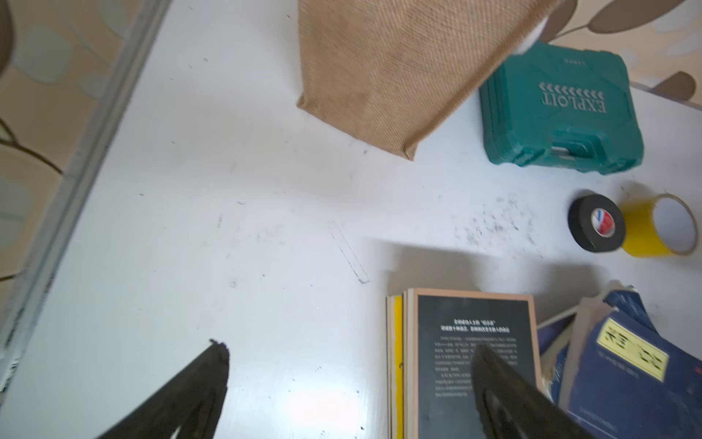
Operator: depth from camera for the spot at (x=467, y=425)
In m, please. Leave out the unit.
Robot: 0.252
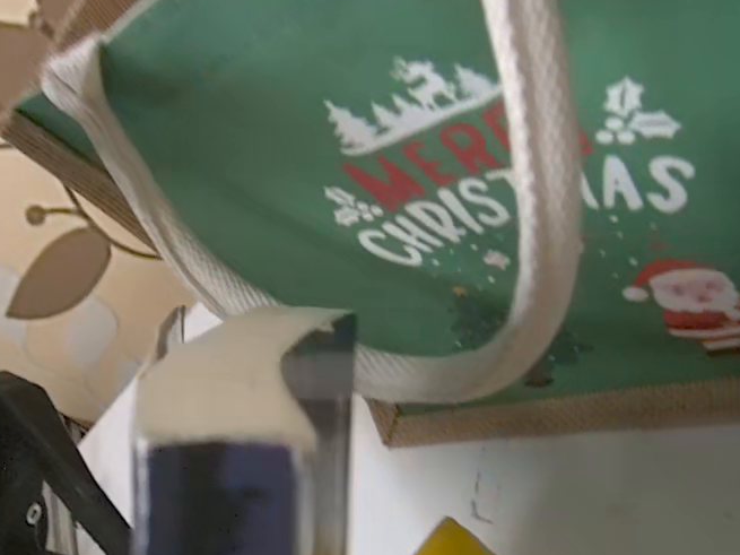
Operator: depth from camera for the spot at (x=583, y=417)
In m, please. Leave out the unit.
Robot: 0.348
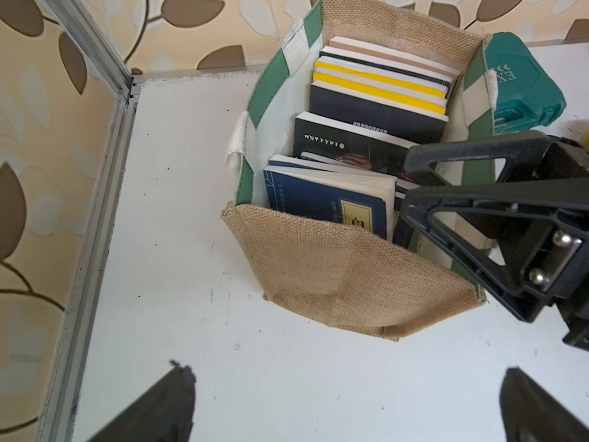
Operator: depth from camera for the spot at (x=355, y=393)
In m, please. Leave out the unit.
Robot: 0.372
